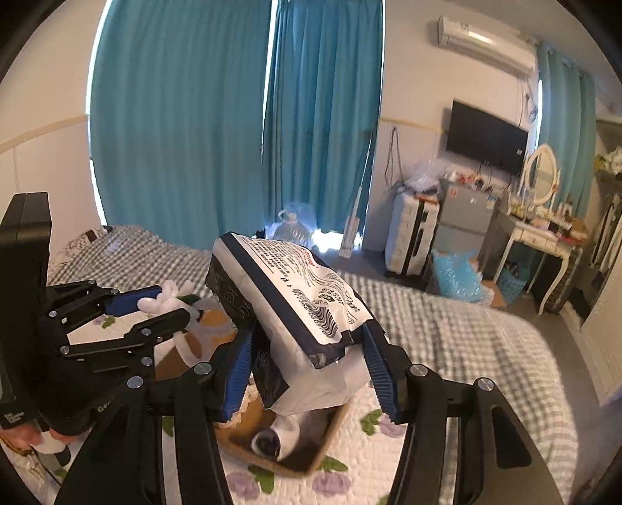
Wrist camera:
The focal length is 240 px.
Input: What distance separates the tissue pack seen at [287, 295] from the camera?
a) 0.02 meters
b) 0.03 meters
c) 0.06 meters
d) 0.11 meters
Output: d
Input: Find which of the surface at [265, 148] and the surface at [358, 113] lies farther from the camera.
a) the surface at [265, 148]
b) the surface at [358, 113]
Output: a
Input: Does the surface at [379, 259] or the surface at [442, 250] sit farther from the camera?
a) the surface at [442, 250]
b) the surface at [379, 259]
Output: b
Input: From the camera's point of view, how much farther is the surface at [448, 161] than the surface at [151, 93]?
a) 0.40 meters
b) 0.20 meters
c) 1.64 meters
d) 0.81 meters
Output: d
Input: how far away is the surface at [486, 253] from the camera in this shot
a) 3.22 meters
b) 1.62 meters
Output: b
